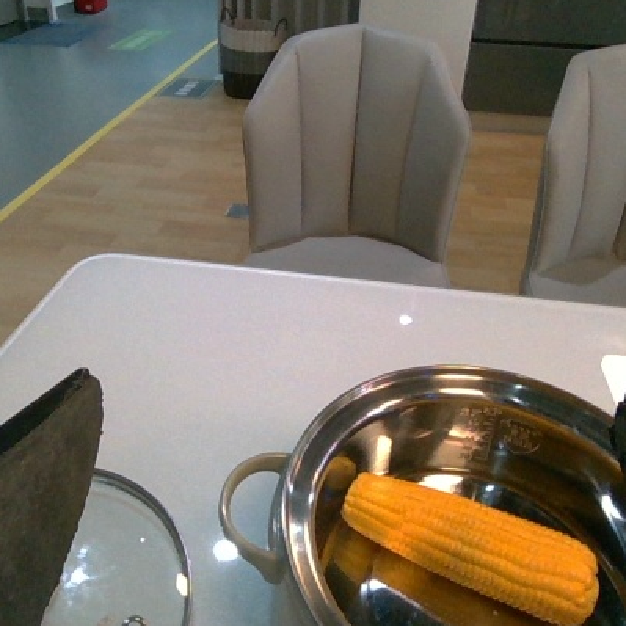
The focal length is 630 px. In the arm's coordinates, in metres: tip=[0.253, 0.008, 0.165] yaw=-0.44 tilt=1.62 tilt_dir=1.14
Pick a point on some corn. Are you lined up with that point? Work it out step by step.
Corn: at (471, 546)
Where the gripper would land if it went straight down: below the picture
Error right in the picture ≈ 0.107 m
Error up in the picture ≈ 0.186 m
Picture right, in the arm's axes = (cos(yaw), sin(yaw)) = (cos(-0.44), sin(-0.44)) = (0.905, -0.426)
Picture up, in the arm's axes = (-sin(yaw), cos(yaw)) = (0.426, 0.905)
Move = error right × picture right + error up × picture up = 0.107 × (0.905, -0.426) + 0.186 × (0.426, 0.905) = (0.176, 0.123) m
New position = tip + move = (0.253, 0.008) + (0.176, 0.123) = (0.429, 0.131) m
Distance to move = √(0.176² + 0.123²) = 0.215 m
Lined up (within 0.02 m)? 0.215 ≥ 0.02, so no
